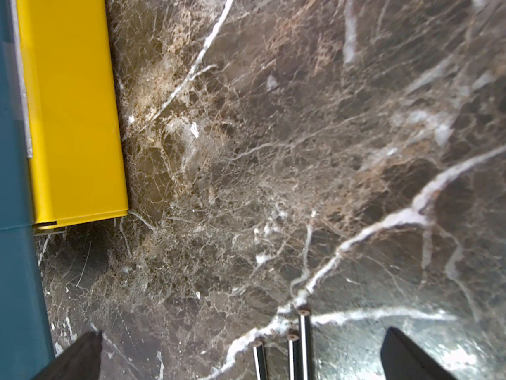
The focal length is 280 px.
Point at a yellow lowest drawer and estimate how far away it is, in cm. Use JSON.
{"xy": [70, 91], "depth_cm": 21.4}
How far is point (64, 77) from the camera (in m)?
0.213
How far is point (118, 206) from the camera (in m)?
0.236
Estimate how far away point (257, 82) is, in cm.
17.8
